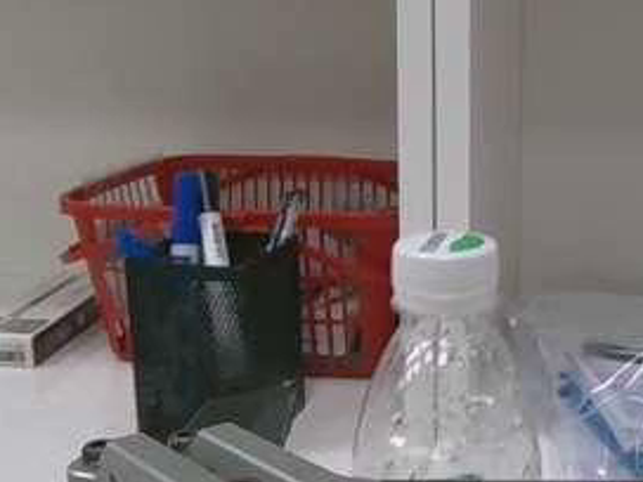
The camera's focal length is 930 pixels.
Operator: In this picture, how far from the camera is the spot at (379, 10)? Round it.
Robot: 70 centimeters
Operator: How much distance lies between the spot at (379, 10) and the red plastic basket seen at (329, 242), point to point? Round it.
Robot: 22 centimeters
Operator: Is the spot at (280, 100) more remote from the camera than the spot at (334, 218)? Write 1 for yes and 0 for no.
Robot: 1
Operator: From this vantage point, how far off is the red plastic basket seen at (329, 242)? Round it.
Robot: 58 centimeters
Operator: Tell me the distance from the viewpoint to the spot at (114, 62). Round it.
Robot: 78 centimeters
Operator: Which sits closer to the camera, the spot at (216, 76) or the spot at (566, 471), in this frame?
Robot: The spot at (566, 471)
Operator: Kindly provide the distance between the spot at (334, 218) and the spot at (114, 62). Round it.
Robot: 31 centimeters
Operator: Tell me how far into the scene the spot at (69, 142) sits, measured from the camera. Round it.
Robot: 81 centimeters
